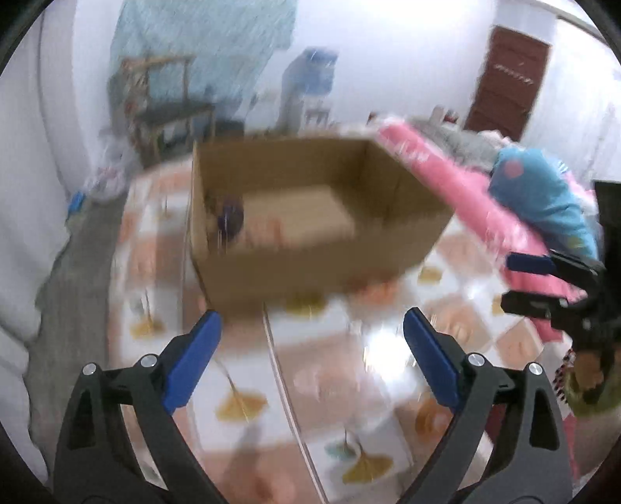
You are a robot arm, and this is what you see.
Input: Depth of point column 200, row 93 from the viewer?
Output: 135.3 cm
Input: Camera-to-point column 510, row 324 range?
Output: 27.8 cm
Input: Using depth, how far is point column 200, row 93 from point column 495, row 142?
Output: 196.1 cm
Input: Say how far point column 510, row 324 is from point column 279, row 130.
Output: 203.8 cm
